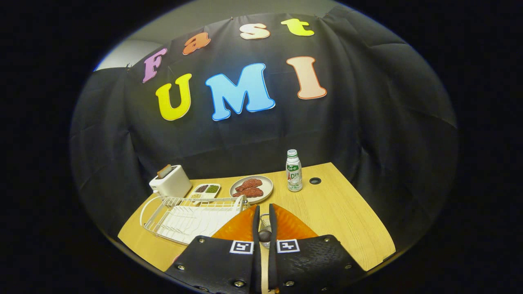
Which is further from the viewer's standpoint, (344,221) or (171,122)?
(171,122)

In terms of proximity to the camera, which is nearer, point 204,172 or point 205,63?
point 205,63

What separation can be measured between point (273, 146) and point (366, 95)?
64.1cm

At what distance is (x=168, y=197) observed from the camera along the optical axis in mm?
470

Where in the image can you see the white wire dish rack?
(188, 218)

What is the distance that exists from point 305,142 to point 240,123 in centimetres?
37.0

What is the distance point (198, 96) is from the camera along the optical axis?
0.620 meters

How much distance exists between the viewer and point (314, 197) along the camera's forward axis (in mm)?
479

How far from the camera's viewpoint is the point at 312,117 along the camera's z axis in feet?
2.148

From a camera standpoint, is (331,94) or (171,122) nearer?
(331,94)

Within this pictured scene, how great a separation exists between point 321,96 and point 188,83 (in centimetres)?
75.2

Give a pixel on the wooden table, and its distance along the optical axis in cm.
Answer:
[335,212], 36.5 cm

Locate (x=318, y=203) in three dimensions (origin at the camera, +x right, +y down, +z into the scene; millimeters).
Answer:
(196, 216, 437)

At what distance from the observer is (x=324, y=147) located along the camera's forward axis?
72.0 centimetres

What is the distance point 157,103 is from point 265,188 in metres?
0.906

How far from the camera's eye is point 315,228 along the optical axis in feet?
1.064

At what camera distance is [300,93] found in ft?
1.990

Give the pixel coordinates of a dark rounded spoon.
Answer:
(265, 235)

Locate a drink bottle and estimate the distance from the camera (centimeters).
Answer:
(294, 170), 49.3 centimeters

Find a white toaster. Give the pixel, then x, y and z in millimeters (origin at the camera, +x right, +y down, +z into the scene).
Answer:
(169, 181), at (-463, 161, 511)

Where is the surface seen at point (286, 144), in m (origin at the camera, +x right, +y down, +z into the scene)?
(0.112, -0.050, 0.712)

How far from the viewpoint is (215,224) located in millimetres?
391
